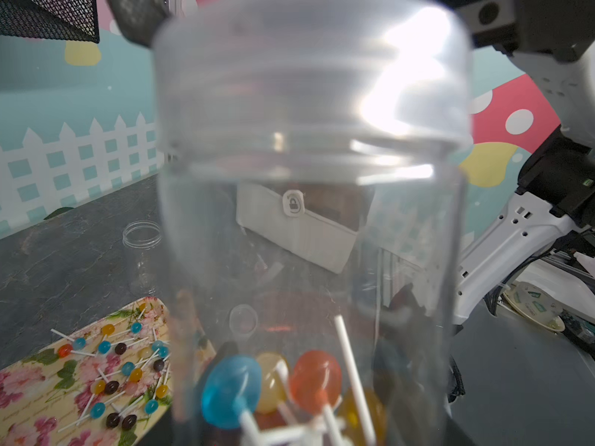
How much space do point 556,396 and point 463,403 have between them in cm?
23.7

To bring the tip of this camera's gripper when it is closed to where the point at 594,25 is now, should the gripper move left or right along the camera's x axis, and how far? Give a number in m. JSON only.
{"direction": "right", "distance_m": 0.124}

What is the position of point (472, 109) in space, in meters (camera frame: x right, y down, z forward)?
(0.392, -0.239, 0.542)

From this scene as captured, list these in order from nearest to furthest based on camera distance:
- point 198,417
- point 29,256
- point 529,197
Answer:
point 198,417 < point 529,197 < point 29,256

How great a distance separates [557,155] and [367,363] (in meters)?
0.367

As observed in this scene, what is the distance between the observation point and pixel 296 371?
62mm

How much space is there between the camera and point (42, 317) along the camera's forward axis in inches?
15.08

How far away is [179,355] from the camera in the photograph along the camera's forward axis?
14.05 inches

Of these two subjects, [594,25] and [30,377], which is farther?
[30,377]

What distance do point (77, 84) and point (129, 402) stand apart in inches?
23.03

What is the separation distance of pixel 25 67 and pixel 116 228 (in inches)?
11.97

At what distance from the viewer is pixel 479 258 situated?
34.8 centimetres

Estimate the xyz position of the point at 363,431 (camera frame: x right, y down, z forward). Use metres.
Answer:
(0.017, 0.051, 0.066)

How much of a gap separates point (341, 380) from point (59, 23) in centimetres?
54.2

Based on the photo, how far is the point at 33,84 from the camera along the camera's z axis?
46.5 cm

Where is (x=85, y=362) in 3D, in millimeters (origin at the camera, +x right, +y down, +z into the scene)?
(-287, 176, 348)

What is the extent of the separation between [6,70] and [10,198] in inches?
8.60

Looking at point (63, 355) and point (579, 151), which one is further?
point (63, 355)

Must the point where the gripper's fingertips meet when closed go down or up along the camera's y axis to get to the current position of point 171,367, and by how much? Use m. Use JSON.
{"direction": "down", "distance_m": 0.140}

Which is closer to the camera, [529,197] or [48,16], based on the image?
[529,197]

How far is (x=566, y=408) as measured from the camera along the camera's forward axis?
1.590 feet

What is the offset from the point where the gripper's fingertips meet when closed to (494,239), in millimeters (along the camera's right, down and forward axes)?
(265, -28, 237)

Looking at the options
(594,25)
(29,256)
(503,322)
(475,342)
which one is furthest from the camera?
(503,322)

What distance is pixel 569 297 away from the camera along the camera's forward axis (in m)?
0.780

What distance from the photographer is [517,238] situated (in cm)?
31.2

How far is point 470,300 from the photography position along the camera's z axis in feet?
1.194

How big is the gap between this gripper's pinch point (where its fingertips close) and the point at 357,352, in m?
0.209
